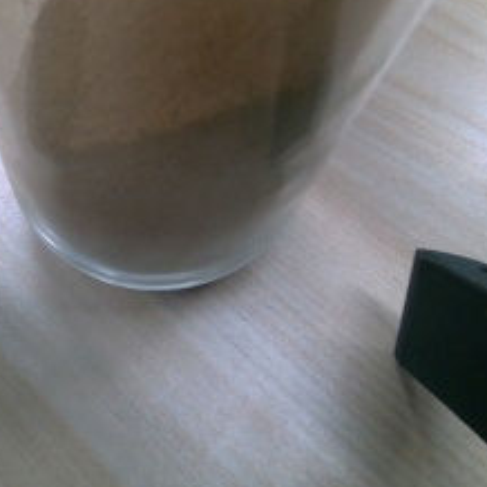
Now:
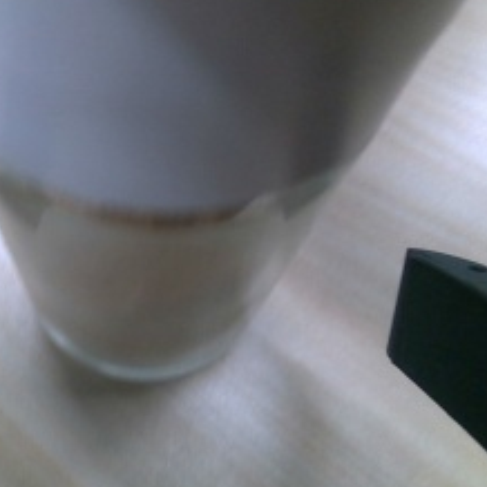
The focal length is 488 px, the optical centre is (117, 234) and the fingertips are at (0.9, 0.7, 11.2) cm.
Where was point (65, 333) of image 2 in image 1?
[56, 238]
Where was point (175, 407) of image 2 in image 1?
[182, 330]
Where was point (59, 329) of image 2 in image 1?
[49, 233]
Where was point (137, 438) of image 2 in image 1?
[132, 364]
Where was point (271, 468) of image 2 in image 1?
[294, 409]
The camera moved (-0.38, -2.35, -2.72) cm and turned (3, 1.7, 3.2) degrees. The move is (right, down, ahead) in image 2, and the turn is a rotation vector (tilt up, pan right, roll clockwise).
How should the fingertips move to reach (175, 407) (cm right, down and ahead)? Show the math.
In image 1: (182, 330)
Lens distortion: small
Without the rotation = (182, 330) rotated by (-3, -1.7, -3.2) degrees = (174, 353)
Shift in y = 353 - 407 = -54 px
Pixels from centre = 353 - 234 = 119 px
Depth = (focal length * move down - pixels from centre * move ahead) / shift = (488 * (-2.35) - 119 * (-2.72)) / (-54) = (-1146.8 - (-323.68)) / (-54) = -823.12 / (-54) = 15.2 cm
Right of the camera = (x - centre x) * depth / focal length = (175 - 117) * 15.2 / 488 = 1.8 cm
Down from the camera = (y - centre y) * depth / focal length = (407 - 234) * 15.2 / 488 = 5.4 cm
From the fingertips = (right, down, depth) - fingertips = (1.8, 5.4, 15.2) - (0.9, 0.7, 11.2) = (0.9, 4.7, 4.0) cm
Between the fingers? no
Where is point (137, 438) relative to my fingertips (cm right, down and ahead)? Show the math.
In image 1: (132, 364)
Lens distortion: small
Without the rotation = (132, 364) rotated by (-3, -1.7, -3.2) degrees = (126, 391)
Shift in y = 391 - 438 = -47 px
Pixels from centre = 391 - 234 = 157 px
Depth = (focal length * move down - pixels from centre * move ahead) / shift = (488 * (-2.35) - 157 * (-2.72)) / (-47) = (-1146.8 - (-427.04)) / (-47) = -719.76 / (-47) = 15.3 cm
Right of the camera = (x - centre x) * depth / focal length = (137 - 117) * 15.3 / 488 = 0.6 cm
Down from the camera = (y - centre y) * depth / focal length = (438 - 234) * 15.3 / 488 = 6.4 cm
From the fingertips = (right, down, depth) - fingertips = (0.6, 6.4, 15.3) - (0.9, 0.7, 11.2) = (-0.3, 5.7, 4.1) cm
Between the fingers? no
